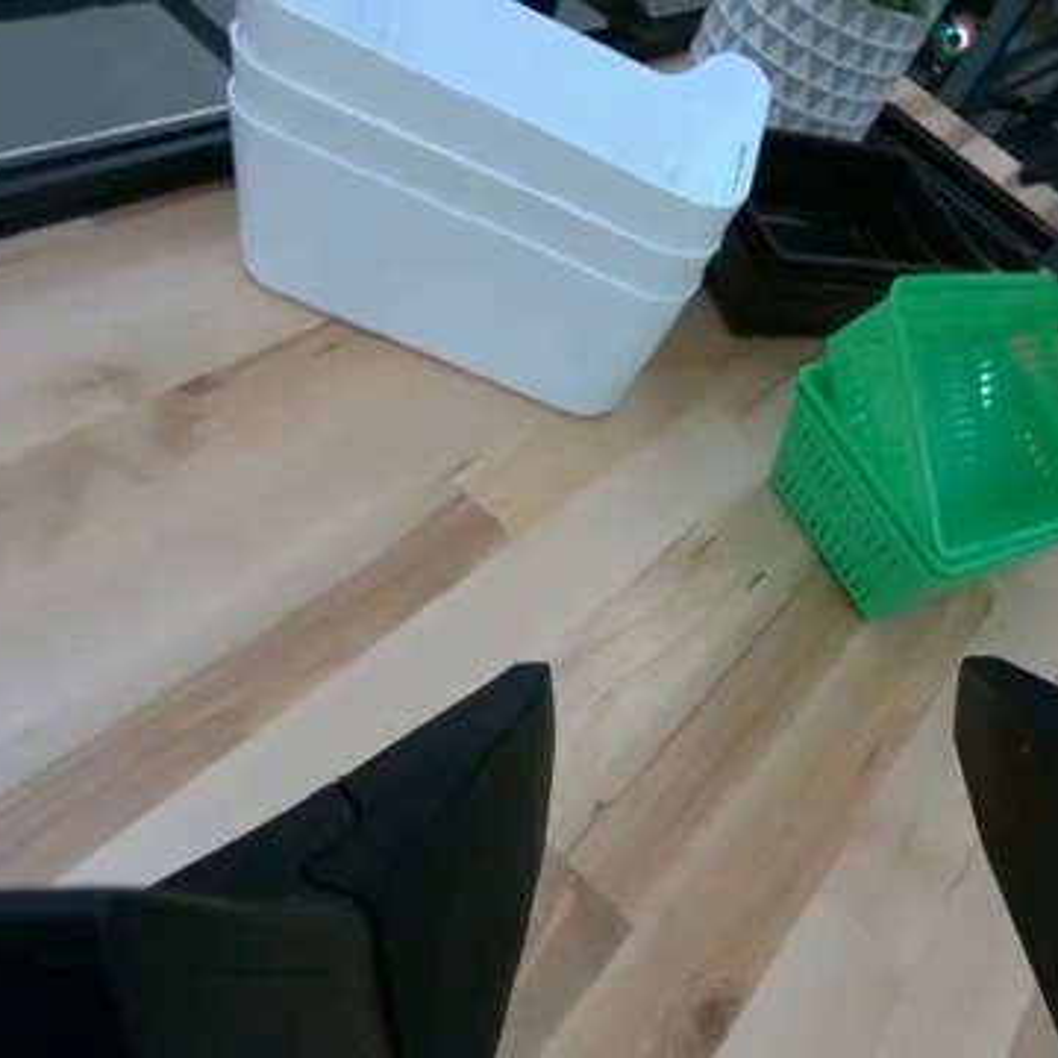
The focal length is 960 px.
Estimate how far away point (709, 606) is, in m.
0.404
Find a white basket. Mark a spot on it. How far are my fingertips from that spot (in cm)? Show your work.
Where the fingertips would meet: at (756, 706), depth ≈ 11.0 cm
White basket: at (360, 248), depth ≈ 38.2 cm
Ahead = object depth − fingertip depth = 38.2 − 11.0 = 27.2 cm
Right of the fingertips ≈ -13.4 cm
Down from the fingertips ≈ -13.6 cm
Total distance = √(ahead² + right² + down²) = √(27.2² + (-13.4)² + (-13.6)²) = 33.2 cm
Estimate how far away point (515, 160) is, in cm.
34.2
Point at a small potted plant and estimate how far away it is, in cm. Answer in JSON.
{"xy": [830, 48], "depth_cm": 56.8}
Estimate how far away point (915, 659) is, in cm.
43.1
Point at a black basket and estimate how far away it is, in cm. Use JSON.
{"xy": [844, 224], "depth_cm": 61.1}
